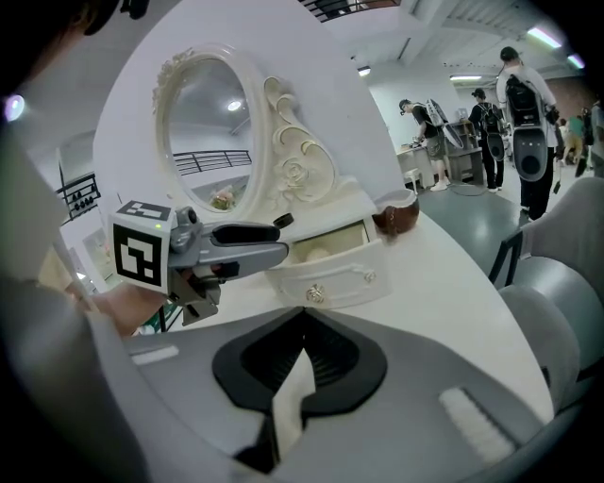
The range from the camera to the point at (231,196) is 30.0in.
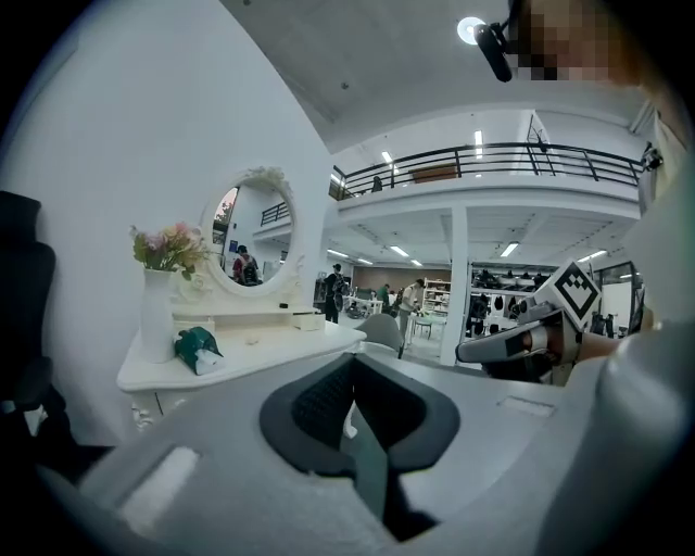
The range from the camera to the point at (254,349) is 19.4in.
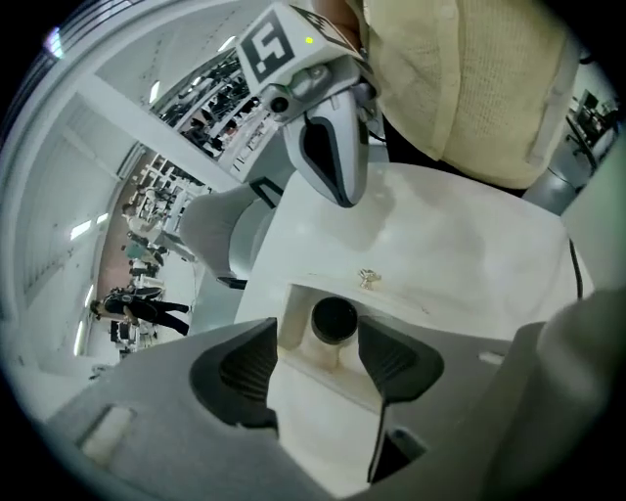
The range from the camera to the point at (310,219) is 9.8in.
